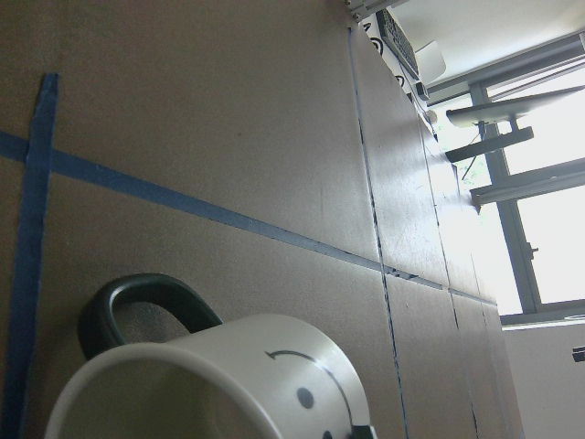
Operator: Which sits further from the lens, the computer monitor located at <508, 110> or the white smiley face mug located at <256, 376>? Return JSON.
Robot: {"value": "computer monitor"}
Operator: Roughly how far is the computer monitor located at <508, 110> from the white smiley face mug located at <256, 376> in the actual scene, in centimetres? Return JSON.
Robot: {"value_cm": 126.7}
